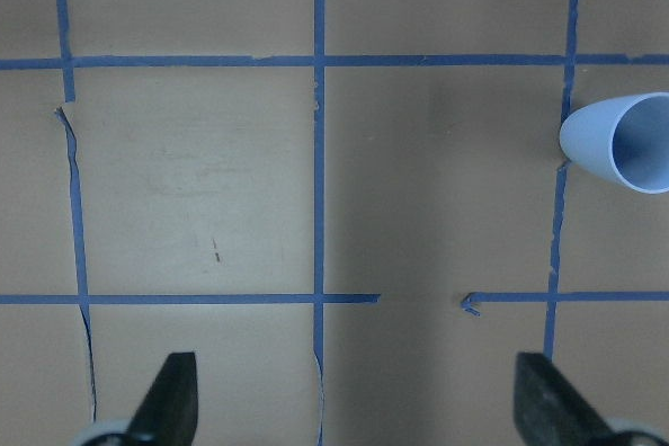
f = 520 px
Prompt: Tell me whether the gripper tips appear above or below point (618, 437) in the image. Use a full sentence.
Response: In the image, the gripper tips are above point (618, 437).

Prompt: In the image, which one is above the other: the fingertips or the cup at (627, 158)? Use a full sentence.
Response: In the image, the cup at (627, 158) is above the fingertips.

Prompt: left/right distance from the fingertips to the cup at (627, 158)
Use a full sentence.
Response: Seen from the wrist camera, the cup at (627, 158) is offset from the fingertips by 28.2cm right.

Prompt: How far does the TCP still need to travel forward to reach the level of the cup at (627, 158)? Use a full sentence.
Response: The cup at (627, 158) lies ahead of the gripper tips, along the gripper axis, by 33.0cm.

